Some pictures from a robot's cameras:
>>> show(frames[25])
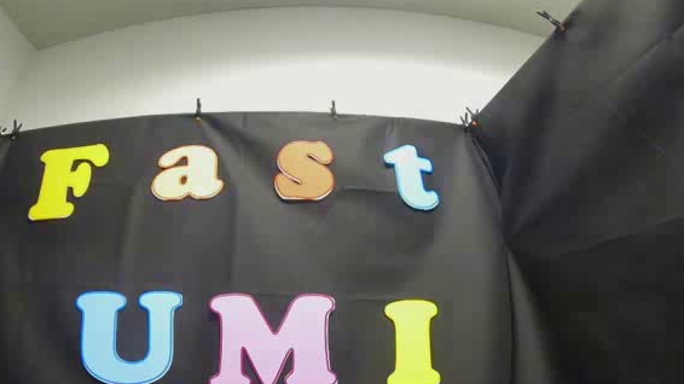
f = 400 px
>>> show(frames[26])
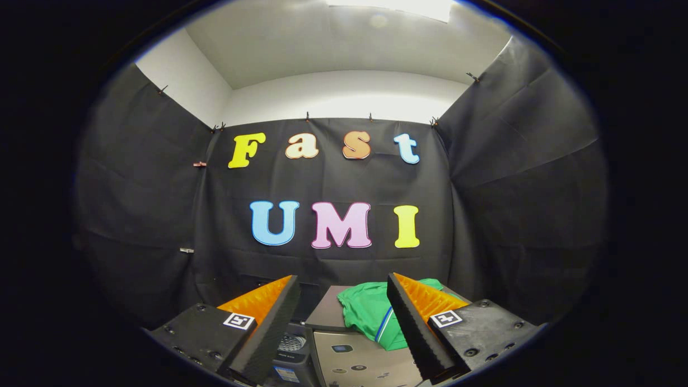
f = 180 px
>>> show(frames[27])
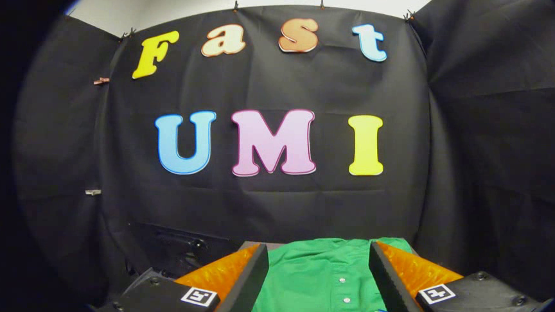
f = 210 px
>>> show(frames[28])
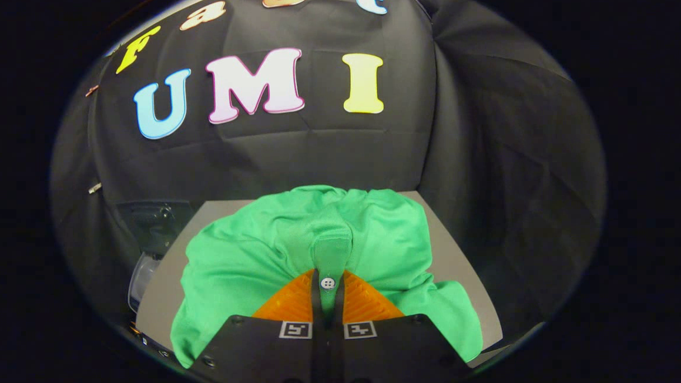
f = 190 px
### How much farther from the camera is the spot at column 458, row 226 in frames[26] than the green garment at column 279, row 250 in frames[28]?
32.7 inches.

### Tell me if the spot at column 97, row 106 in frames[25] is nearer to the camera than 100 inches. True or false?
True.

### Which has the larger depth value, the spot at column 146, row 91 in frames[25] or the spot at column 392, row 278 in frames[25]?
The spot at column 146, row 91 in frames[25].

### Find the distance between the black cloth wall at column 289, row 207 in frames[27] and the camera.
~34.3 inches.

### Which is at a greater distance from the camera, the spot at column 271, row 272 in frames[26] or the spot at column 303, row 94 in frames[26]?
The spot at column 303, row 94 in frames[26].

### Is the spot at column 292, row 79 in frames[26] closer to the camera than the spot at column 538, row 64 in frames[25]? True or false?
False.

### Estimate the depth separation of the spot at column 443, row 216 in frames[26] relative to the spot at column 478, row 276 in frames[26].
~14.2 inches.

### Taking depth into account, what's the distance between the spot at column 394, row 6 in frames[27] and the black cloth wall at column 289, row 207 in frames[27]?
~62.2 inches.

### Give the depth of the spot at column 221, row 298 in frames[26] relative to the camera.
~31.9 inches.

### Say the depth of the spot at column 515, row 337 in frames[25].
~42.0 inches.

